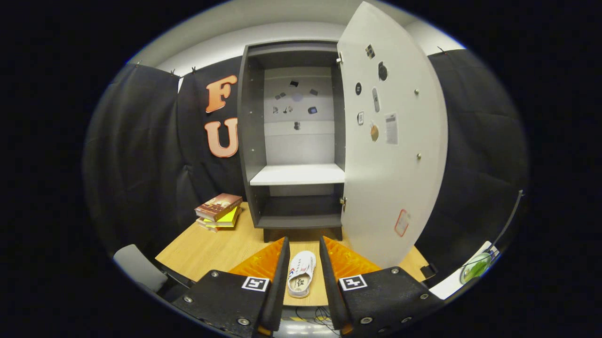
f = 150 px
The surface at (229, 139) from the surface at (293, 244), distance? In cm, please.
88.0cm
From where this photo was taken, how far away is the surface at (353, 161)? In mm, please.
436mm
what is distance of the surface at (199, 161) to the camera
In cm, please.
102.9cm
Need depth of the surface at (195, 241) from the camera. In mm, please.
536mm
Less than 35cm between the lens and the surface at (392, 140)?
yes
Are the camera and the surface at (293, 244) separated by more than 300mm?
yes
